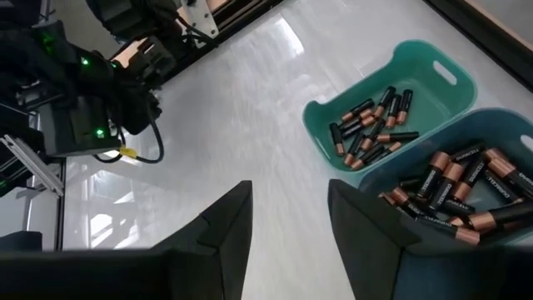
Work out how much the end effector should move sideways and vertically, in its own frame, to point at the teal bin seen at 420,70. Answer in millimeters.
164 to the right, then 31 up
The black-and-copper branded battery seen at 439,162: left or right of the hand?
right
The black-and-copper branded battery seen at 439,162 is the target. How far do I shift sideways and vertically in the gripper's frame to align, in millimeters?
157 to the right, then 48 down
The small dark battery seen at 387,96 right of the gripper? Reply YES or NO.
YES
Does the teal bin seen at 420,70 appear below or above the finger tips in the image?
above
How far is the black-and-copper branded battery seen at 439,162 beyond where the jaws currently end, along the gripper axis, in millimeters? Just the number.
143
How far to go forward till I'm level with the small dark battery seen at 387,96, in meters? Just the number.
0.229
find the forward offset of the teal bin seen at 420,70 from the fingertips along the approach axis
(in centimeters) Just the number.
21.9
